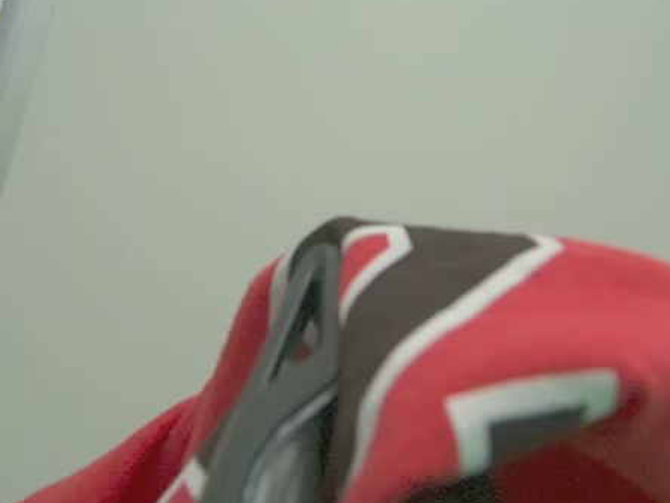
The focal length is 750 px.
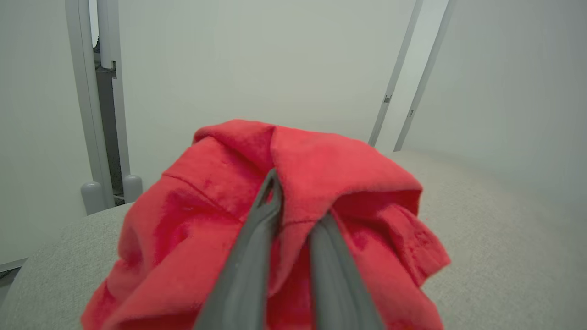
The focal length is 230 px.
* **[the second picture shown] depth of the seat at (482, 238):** 0.316 m
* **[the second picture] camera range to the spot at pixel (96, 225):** 0.265 m
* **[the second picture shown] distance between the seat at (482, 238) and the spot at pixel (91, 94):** 0.730 m
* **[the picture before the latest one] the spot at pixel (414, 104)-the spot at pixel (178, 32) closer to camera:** the spot at pixel (178, 32)
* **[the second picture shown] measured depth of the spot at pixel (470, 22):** 0.787 m
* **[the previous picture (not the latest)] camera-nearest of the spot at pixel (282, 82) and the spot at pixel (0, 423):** the spot at pixel (0, 423)
